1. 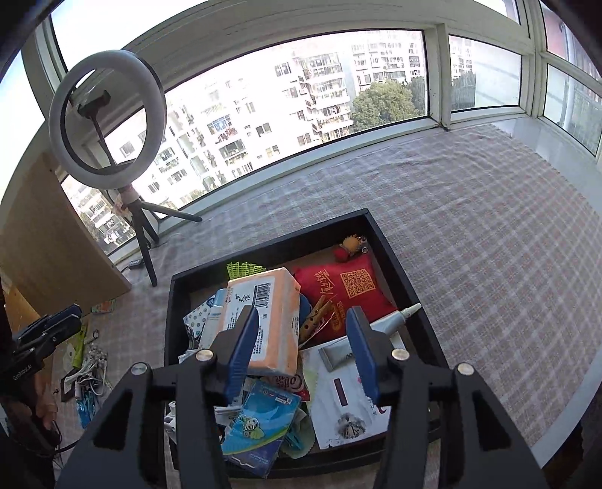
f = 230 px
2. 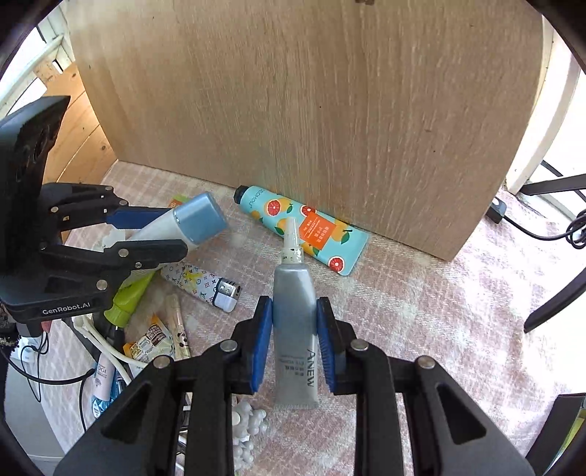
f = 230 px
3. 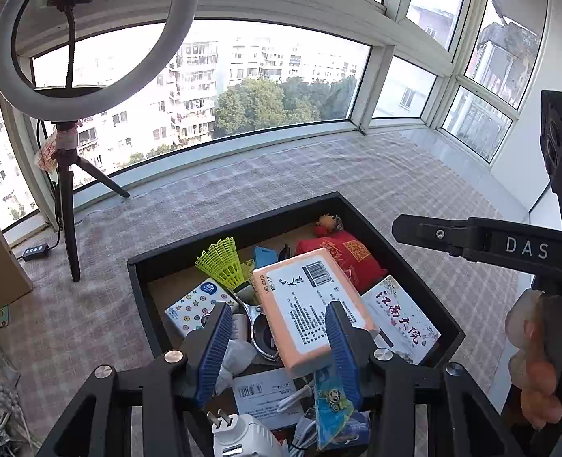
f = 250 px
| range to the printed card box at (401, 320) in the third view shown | 10.9 in |
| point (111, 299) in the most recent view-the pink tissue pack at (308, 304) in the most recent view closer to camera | The pink tissue pack at (308, 304) in the most recent view |
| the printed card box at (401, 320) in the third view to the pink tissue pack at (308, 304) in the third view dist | 5.8 in |
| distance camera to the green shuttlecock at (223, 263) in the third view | 11.8 in |
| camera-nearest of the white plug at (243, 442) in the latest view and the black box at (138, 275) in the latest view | The white plug |
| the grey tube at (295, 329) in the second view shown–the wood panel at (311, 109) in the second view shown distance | 4.6 in |
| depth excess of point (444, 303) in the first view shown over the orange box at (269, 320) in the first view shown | 1.9 in |
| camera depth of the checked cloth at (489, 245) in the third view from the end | 11.4 in |
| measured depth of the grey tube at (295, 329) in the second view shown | 4.4 in |
